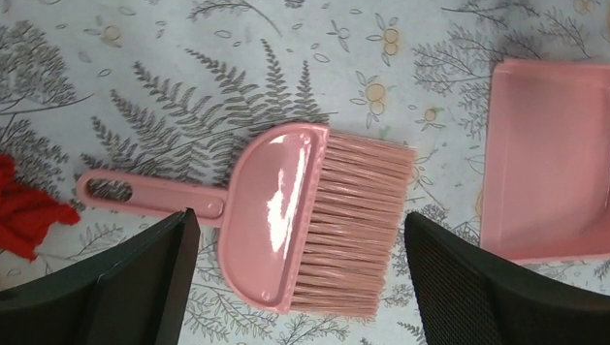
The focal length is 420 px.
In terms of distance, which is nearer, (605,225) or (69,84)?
(69,84)

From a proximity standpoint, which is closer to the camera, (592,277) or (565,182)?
(565,182)

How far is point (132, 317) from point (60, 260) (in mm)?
171

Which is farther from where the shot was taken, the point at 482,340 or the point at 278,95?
the point at 278,95

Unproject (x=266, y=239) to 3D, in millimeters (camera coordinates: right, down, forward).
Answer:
(-24, 41, 258)

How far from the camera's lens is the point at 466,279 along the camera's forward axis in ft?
0.30

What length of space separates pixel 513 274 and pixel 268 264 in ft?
0.62

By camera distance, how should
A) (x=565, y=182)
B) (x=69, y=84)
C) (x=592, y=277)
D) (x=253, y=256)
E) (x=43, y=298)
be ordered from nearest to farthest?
(x=43, y=298) → (x=69, y=84) → (x=253, y=256) → (x=565, y=182) → (x=592, y=277)

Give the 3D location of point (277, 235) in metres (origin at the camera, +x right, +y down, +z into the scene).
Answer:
(-0.017, 0.039, 0.260)

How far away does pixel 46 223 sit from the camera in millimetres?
220

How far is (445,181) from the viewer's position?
0.950ft

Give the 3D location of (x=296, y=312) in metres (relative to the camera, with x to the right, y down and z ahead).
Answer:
(-0.006, 0.092, 0.277)

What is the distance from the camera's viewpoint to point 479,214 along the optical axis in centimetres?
30.2

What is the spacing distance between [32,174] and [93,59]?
0.230 feet

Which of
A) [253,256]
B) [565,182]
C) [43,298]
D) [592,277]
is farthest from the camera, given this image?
[592,277]

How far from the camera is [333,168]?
0.855 feet

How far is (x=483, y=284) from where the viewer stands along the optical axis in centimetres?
8.3

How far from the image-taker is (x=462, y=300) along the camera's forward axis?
0.09m

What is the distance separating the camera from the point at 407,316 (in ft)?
0.99

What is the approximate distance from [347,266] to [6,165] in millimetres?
202

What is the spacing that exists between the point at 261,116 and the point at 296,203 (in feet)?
0.19

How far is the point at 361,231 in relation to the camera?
0.27m

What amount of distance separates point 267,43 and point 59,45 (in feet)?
0.36
